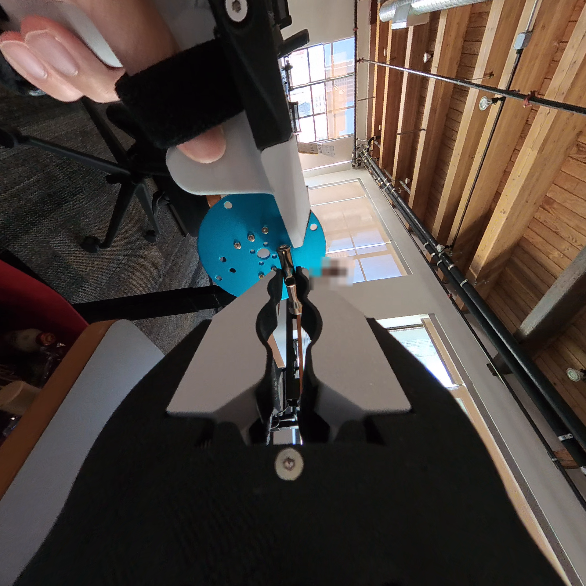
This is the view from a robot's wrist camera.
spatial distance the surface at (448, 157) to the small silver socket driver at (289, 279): 5.461 m
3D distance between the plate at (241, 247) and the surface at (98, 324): 0.233 m
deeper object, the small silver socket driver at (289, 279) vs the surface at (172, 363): the small silver socket driver at (289, 279)
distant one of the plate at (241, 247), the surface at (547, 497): the surface at (547, 497)
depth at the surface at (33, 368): 0.647 m
